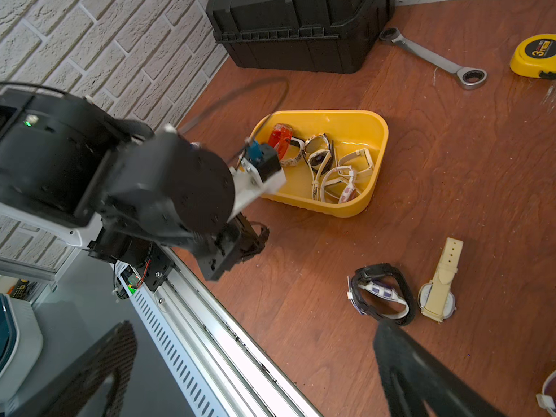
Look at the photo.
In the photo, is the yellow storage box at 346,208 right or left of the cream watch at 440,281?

Left

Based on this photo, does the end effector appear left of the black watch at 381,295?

Yes

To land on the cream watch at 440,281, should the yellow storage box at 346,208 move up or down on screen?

Down

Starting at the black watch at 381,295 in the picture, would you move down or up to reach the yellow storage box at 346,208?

Up

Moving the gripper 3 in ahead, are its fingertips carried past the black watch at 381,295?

No

